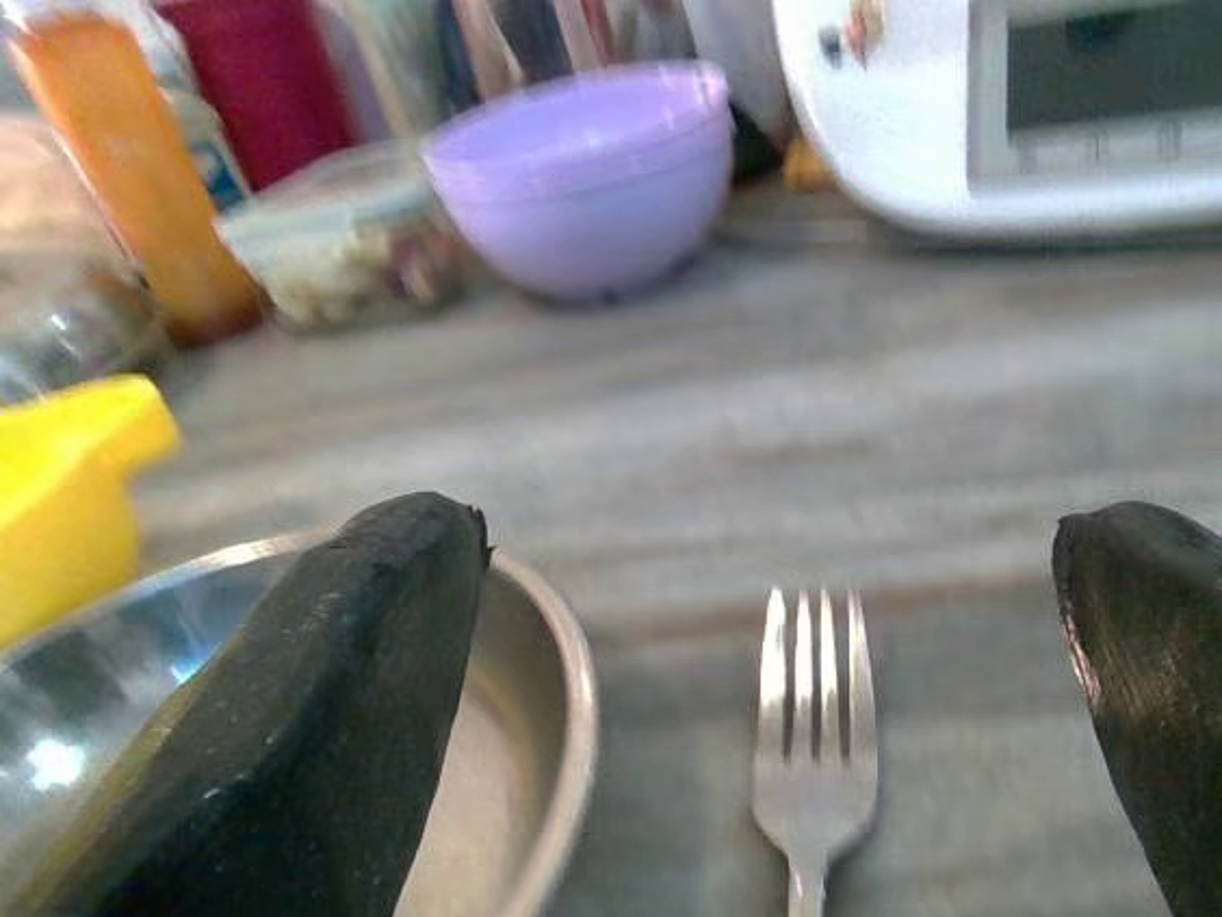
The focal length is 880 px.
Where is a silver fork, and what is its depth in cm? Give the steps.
Pixel: (815, 738)
Endpoints: (752, 805), (874, 805)
Size in the image = 874 - 752 = 122 px
Physical size: about 2.2 cm
Distance from the camera = focal length * physical size / size in the image = 880 * 2.2 / 122 = 15.9 cm
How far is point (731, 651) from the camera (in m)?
0.201
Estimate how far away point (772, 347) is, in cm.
34.3
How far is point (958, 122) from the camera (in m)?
0.353
